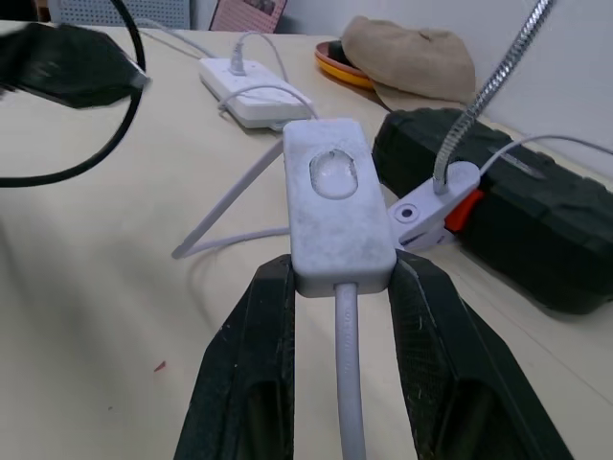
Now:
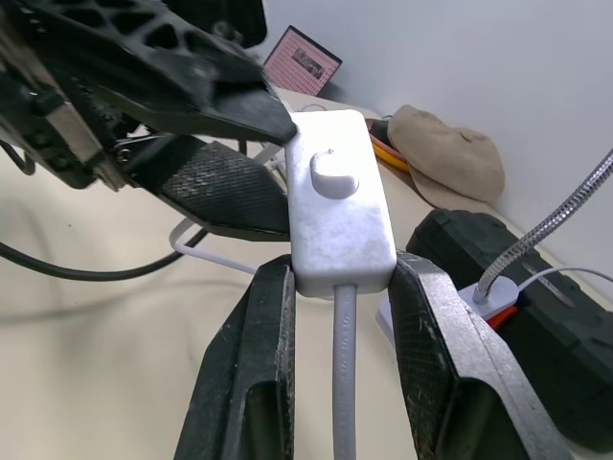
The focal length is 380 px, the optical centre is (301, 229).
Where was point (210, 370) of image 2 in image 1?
on the gripper
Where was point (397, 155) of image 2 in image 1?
[357, 72]
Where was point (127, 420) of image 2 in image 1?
[74, 368]
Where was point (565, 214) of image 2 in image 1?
[505, 72]
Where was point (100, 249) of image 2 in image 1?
[31, 218]
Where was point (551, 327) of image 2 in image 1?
[518, 202]
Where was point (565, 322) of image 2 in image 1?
[533, 194]
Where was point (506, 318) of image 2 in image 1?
[473, 205]
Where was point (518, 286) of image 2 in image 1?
[480, 168]
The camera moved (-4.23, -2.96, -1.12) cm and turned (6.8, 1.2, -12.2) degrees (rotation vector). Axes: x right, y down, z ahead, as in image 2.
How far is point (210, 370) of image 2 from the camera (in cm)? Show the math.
In image 1: it moves with the camera, so can't triangulate
Depth ≈ 6.2 cm
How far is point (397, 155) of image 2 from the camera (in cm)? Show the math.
In image 1: (357, 72)
Lens distortion: small
With the camera's turn undone = (357, 72) rotated by (-6.8, -1.2, 12.2) degrees = (373, 136)
Disparity in x = 373 − 397 = -24 px
Pixels from centre = 373 − 301 = 72 px
Depth = (focal length × move right − pixels from centre × move ahead) ÷ disparity = (380 × (-4.23) − 72 × (-1.12)) ÷ (-24) = (-1607.4 − (-80.64)) ÷ (-24) = -1526.76 ÷ (-24) = 63.6 cm
